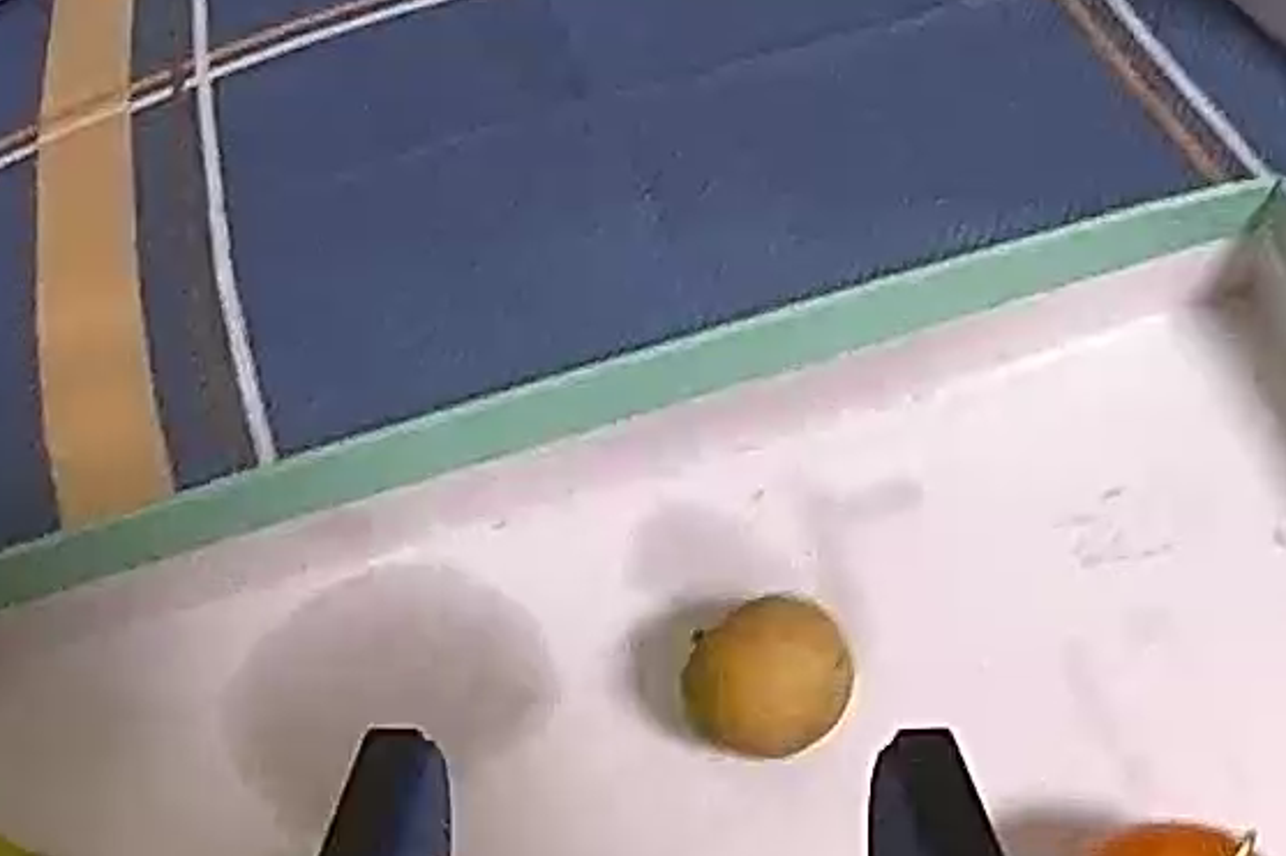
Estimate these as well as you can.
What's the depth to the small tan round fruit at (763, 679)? 211 millimetres
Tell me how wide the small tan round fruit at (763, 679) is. 26 millimetres
